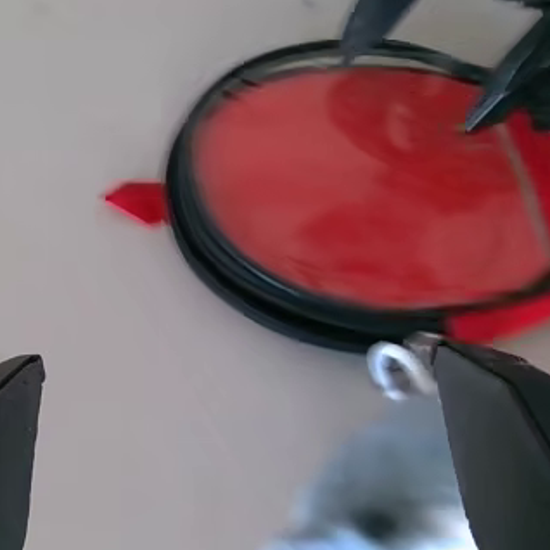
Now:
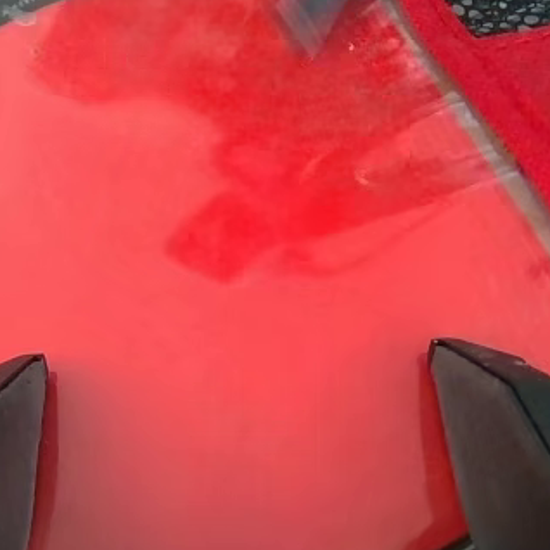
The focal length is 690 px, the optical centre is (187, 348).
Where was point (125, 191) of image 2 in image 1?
[344, 157]
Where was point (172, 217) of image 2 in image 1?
[363, 172]
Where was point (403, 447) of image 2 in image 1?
[444, 282]
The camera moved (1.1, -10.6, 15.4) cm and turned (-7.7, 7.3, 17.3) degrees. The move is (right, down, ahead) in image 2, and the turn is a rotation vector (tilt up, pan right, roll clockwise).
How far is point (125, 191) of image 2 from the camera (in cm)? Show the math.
Match in image 1: (344, 157)
Lens distortion: small
Without the rotation = (344, 157) rotated by (7.7, -7.3, -17.3) degrees = (181, 31)
Parallax in y = 31 - 191 = -160 px
Pixels from centre = 31 - 348 = -317 px
Depth = (focal length * move down - pixels from centre * move ahead) / parallax = (690 * (-10.6) - (-317) * 15.4) / (-160) = (-7314 - (-4881.8)) / (-160) = -2432.2 / (-160) = 15.2 cm
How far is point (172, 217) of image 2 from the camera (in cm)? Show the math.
Match in image 1: (363, 172)
Lens distortion: small
Without the rotation = (363, 172) rotated by (7.7, -7.3, -17.3) degrees = (204, 42)
Parallax in y = 42 - 217 = -175 px
Pixels from centre = 42 - 348 = -306 px
Depth = (focal length * move down - pixels from centre * move ahead) / parallax = (690 * (-10.6) - (-306) * 15.4) / (-175) = (-7314 - (-4712.4)) / (-175) = -2601.6 / (-175) = 14.9 cm
